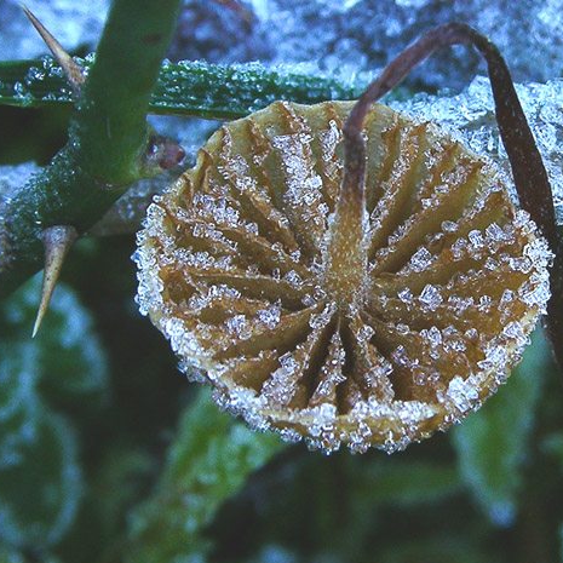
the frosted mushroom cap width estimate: 14 mm.
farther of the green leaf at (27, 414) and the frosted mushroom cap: The green leaf.
